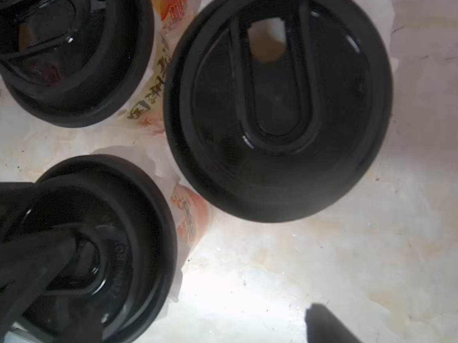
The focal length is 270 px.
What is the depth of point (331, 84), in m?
0.097
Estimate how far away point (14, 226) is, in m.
0.134
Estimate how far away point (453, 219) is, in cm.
24.7
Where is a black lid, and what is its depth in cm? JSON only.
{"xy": [277, 128], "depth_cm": 10.2}
